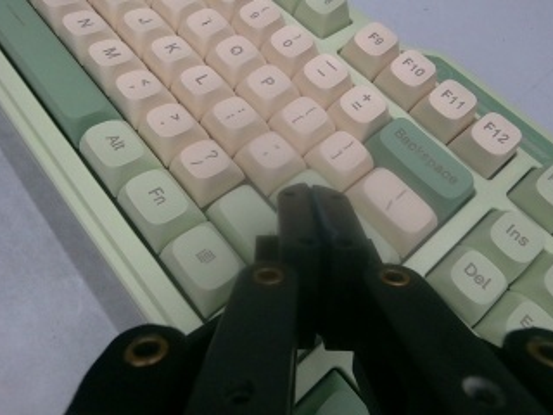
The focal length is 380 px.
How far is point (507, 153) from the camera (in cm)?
12.5
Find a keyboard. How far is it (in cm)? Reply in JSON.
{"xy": [187, 104], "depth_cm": 13.0}
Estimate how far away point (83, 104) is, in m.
0.121
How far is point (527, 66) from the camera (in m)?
0.219
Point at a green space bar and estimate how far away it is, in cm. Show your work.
Pixel: (75, 102)
Edges: (23, 75), (63, 45)
Apparent size = √((63 - 23)² + (75 - 45)²) = 50 px
Real size ≈ 1.7 cm
Distance = focal length × real size / apparent size = 380 × 1.7 / 50 = 12.9 cm
